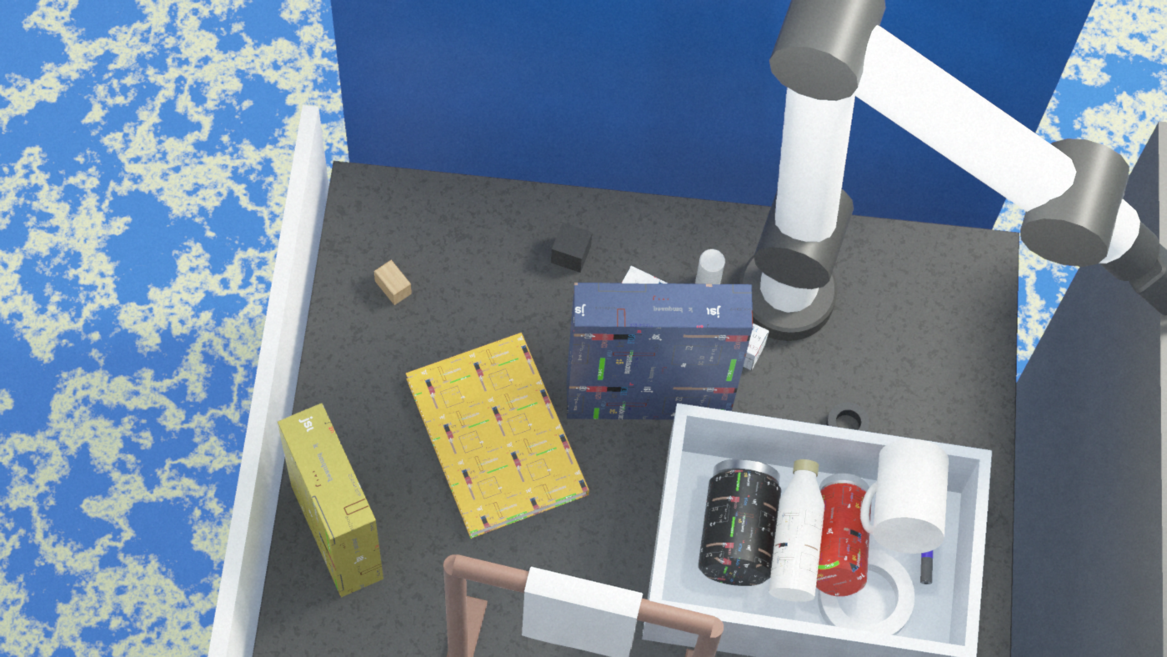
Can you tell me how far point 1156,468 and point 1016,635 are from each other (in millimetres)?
742

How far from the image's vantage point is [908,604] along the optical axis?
2729 mm

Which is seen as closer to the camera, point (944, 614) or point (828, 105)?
point (828, 105)

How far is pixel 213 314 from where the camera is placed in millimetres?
3749

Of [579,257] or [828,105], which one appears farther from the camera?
[579,257]

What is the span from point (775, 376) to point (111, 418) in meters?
1.28

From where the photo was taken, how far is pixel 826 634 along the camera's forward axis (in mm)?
2612

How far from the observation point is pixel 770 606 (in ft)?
9.01

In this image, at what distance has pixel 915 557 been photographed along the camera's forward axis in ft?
9.12

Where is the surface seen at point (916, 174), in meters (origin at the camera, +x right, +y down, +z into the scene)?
(0.458, -0.211, 3.122)

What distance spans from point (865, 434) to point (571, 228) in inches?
18.69

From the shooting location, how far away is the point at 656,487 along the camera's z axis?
280.7 cm

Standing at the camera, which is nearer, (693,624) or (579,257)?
(693,624)

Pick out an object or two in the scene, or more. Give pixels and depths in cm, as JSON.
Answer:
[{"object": "bottle", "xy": [798, 536], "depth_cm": 265.0}, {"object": "jar", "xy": [843, 536], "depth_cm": 268.5}]

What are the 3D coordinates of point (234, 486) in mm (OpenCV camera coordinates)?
(-557, 252, 3627)

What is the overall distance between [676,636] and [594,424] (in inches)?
11.80

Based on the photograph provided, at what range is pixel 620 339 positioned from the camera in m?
2.62

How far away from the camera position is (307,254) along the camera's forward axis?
2.92 meters
